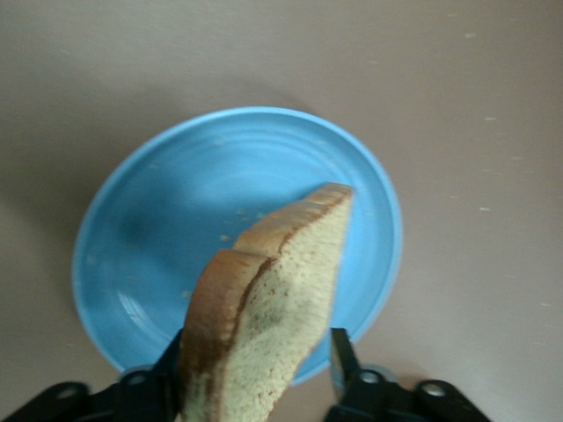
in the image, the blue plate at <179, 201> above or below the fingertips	above
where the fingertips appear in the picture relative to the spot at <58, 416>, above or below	above
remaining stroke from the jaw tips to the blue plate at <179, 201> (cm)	4.0
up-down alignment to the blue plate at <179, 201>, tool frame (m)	up by 0.067
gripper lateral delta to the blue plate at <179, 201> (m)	left by 0.051
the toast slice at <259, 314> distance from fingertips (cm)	5.3
